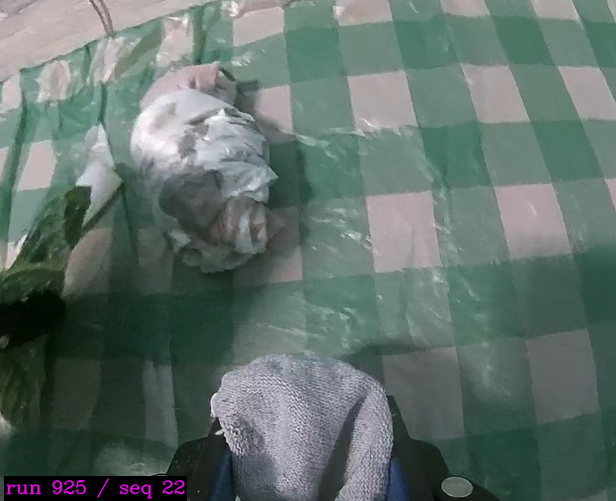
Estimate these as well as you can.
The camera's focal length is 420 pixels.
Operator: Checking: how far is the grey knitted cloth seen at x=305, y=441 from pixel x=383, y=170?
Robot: 12.9 cm.
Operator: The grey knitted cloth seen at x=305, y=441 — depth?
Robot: 8.9 cm.
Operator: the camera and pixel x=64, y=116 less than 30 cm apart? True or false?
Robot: True.
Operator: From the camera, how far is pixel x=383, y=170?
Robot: 18.4 cm.
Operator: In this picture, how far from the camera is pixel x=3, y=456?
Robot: 15.7 cm.
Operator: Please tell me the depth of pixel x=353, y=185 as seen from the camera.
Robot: 18.4 cm.
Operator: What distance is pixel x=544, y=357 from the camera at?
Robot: 14.2 cm.
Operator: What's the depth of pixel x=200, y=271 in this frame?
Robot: 18.2 cm.
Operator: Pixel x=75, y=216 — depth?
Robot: 15.4 cm.
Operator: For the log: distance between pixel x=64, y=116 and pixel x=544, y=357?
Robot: 29.3 cm.
